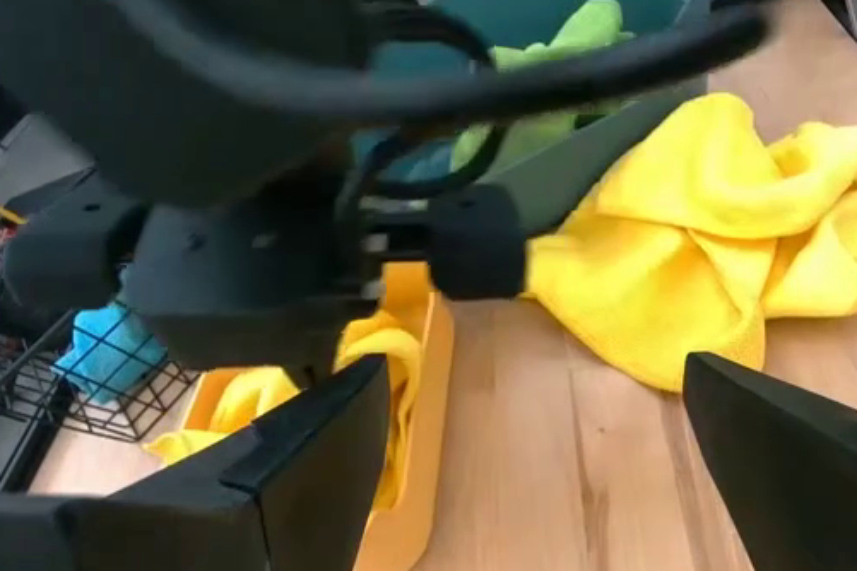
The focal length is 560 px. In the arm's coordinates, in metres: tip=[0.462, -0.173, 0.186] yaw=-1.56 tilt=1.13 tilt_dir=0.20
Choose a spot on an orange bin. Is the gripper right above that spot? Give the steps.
Orange bin: pixel (401, 525)
Going straight down, the gripper lands: below the image
Error right in the image ≈ -0.118 m
Error up in the image ≈ 0.039 m
Image right, in the arm's axes = (cos(yaw), sin(yaw)) = (cos(-1.56), sin(-1.56)) = (0.011, -1.000)
Image up, in the arm's axes = (-sin(yaw), cos(yaw)) = (1.000, 0.011)
Move = error right * image right + error up * image up = -0.118 * (0.011, -1.000) + 0.039 * (1.000, 0.011) = (0.038, 0.118) m
Goal = tip + move = (0.462, -0.173) + (0.038, 0.118) = (0.500, -0.055) m
Distance to move = sqrt(0.038^2 + 0.118^2) = 0.124 m
Lined up (within 0.02 m)? 0.124 >= 0.02, so no
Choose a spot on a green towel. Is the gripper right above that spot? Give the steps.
Green towel: pixel (591, 31)
Going straight down, the gripper lands: below the image
Error right in the image ≈ 0.033 m
Error up in the image ≈ 0.298 m
Image right, in the arm's axes = (cos(yaw), sin(yaw)) = (cos(-1.56), sin(-1.56)) = (0.011, -1.000)
Image up, in the arm's axes = (-sin(yaw), cos(yaw)) = (1.000, 0.011)
Move = error right * image right + error up * image up = 0.033 * (0.011, -1.000) + 0.298 * (1.000, 0.011) = (0.298, -0.030) m
Goal = tip + move = (0.462, -0.173) + (0.298, -0.030) = (0.760, -0.203) m
Distance to move = sqrt(0.298^2 + (-0.030)^2) = 0.300 m
Lined up (within 0.02 m)? 0.300 >= 0.02, so no
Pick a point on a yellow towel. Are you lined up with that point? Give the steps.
Yellow towel: pixel (724, 235)
Going straight down, the gripper lands: below the image
Error right in the image ≈ 0.071 m
Error up in the image ≈ 0.165 m
Image right, in the arm's axes = (cos(yaw), sin(yaw)) = (cos(-1.56), sin(-1.56)) = (0.011, -1.000)
Image up, in the arm's axes = (-sin(yaw), cos(yaw)) = (1.000, 0.011)
Move = error right * image right + error up * image up = 0.071 * (0.011, -1.000) + 0.165 * (1.000, 0.011) = (0.166, -0.069) m
Goal = tip + move = (0.462, -0.173) + (0.166, -0.069) = (0.628, -0.242) m
Distance to move = sqrt(0.166^2 + (-0.069)^2) = 0.180 m
Lined up (within 0.02 m)? 0.180 >= 0.02, so no
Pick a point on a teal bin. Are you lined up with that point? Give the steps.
Teal bin: pixel (519, 9)
Going straight down, the gripper lands: below the image
Error right in the image ≈ -0.014 m
Error up in the image ≈ 0.402 m
Image right, in the arm's axes = (cos(yaw), sin(yaw)) = (cos(-1.56), sin(-1.56)) = (0.011, -1.000)
Image up, in the arm's axes = (-sin(yaw), cos(yaw)) = (1.000, 0.011)
Move = error right * image right + error up * image up = -0.014 * (0.011, -1.000) + 0.402 * (1.000, 0.011) = (0.402, 0.018) m
Goal = tip + move = (0.462, -0.173) + (0.402, 0.018) = (0.864, -0.155) m
Distance to move = sqrt(0.402^2 + 0.018^2) = 0.402 m
Lined up (within 0.02 m)? 0.402 >= 0.02, so no
